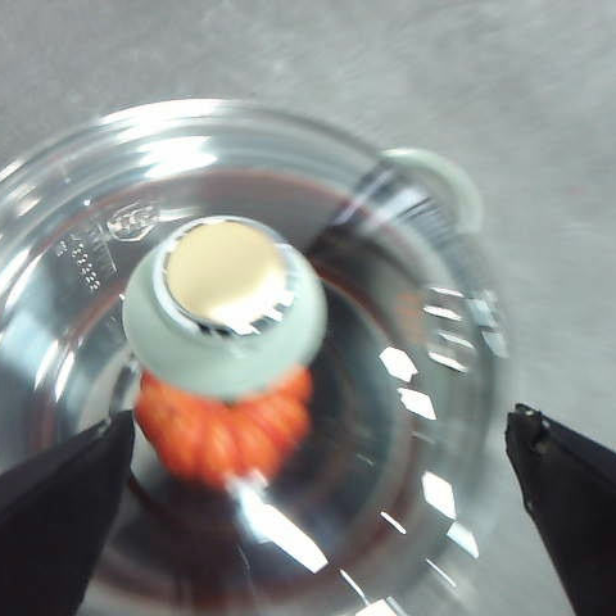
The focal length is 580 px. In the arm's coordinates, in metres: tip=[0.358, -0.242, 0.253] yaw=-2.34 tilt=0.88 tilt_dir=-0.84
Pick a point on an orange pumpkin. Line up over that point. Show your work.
Orange pumpkin: at (218, 433)
Where the gripper would land: (290, 559)
Error right in the picture ≈ -0.037 m
Error up in the picture ≈ 0.039 m
Picture right, in the arm's axes = (cos(yaw), sin(yaw)) = (cos(-2.34), sin(-2.34)) = (-0.696, -0.718)
Picture up, in the arm's axes = (-sin(yaw), cos(yaw)) = (0.718, -0.696)
Move = error right · picture right + error up · picture up = -0.037 · (-0.696, -0.718) + 0.039 · (0.718, -0.696) = (0.054, -0.001) m
Target = tip + move = (0.358, -0.242) + (0.054, -0.001) = (0.412, -0.243) m
Distance to move = √(0.054² + (-0.001)²) = 0.054 m
Lined up to begin with (within 0.02 m)? 0.054 ≥ 0.02, so no
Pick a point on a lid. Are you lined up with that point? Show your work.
Lid: at (31, 320)
Where the gripper would land: (290, 559)
Error right in the picture ≈ -0.120 m
Error up in the picture ≈ 0.083 m
Picture right, in the arm's axes = (cos(yaw), sin(yaw)) = (cos(-2.34), sin(-2.34)) = (-0.696, -0.718)
Picture up, in the arm's axes = (-sin(yaw), cos(yaw)) = (0.718, -0.696)
Move = error right · picture right + error up · picture up = -0.120 · (-0.696, -0.718) + 0.083 · (0.718, -0.696) = (0.143, 0.028) m
Target = tip + move = (0.358, -0.242) + (0.143, 0.028) = (0.501, -0.214) m
Distance to move = √(0.143² + 0.028²) = 0.146 m
Lined up (within 0.02 m)? 0.146 ≥ 0.02, so no
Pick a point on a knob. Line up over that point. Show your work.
Knob: at (226, 320)
Where the gripper would land: (290, 559)
Error right in the picture ≈ -0.028 m
Error up in the picture ≈ 0.047 m
Picture right, in the arm's axes = (cos(yaw), sin(yaw)) = (cos(-2.34), sin(-2.34)) = (-0.696, -0.718)
Picture up, in the arm's axes = (-sin(yaw), cos(yaw)) = (0.718, -0.696)
Move = error right · picture right + error up · picture up = -0.028 · (-0.696, -0.718) + 0.047 · (0.718, -0.696) = (0.053, -0.013) m
Target = tip + move = (0.358, -0.242) + (0.053, -0.013) = (0.411, -0.255) m
Distance to move = √(0.053² + (-0.013)²) = 0.055 m
Lined up to begin with (within 0.02 m)? 0.055 ≥ 0.02, so no
